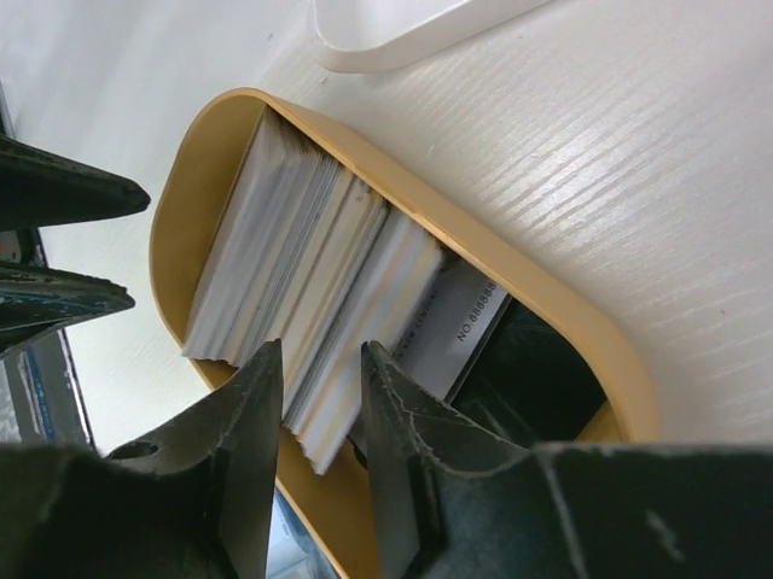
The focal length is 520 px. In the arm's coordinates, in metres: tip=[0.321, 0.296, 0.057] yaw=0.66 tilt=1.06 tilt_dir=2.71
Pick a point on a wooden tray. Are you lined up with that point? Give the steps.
Wooden tray: pixel (330, 499)
Spot straight below the gripper: (412, 337)
Offset right in the picture ≈ -0.011 m
Offset up in the picture ≈ -0.051 m
Picture right, in the arm's axes = (cos(yaw), sin(yaw)) = (cos(0.66), sin(0.66)) = (0.790, 0.613)
Picture up, in the arm's axes = (-sin(yaw), cos(yaw)) = (-0.613, 0.790)
Move = offset right · picture right + offset up · picture up = -0.011 · (0.790, 0.613) + (-0.051) · (-0.613, 0.790) = (0.023, -0.047) m
Goal = tip + move = (0.321, 0.296) + (0.023, -0.047) = (0.344, 0.249) m
Length of the move = √(0.023² + (-0.047)²) = 0.052 m
Lined up (within 0.02 m)? 0.052 ≥ 0.02, so no
